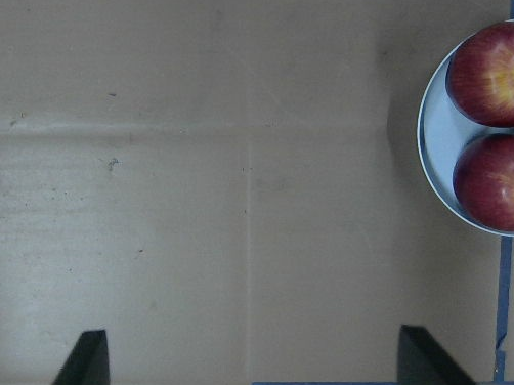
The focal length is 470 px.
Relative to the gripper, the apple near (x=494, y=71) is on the right.
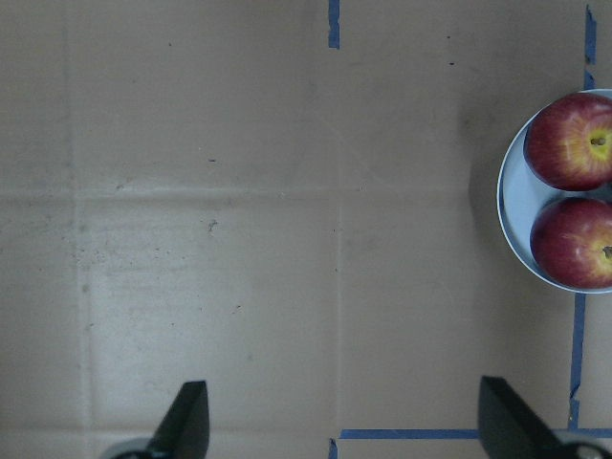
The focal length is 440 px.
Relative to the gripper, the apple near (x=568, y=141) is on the right.
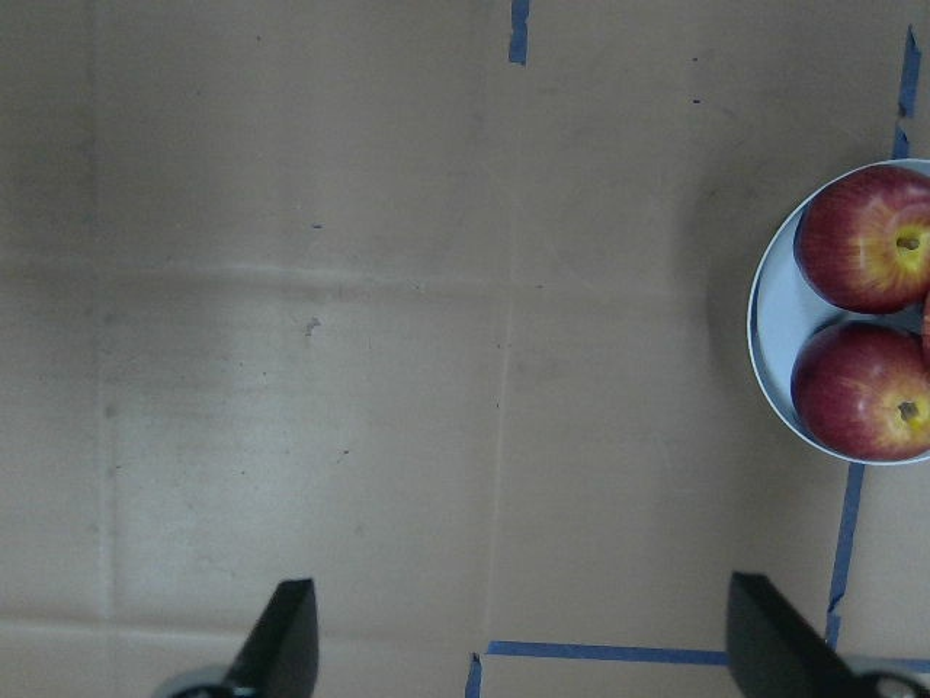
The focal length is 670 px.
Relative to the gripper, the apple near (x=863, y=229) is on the right.
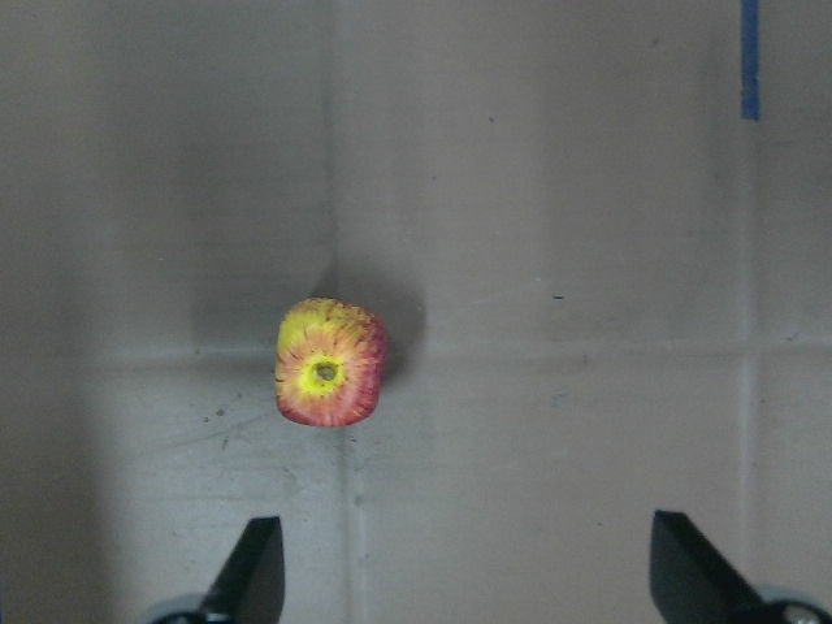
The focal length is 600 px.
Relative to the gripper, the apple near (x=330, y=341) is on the left.
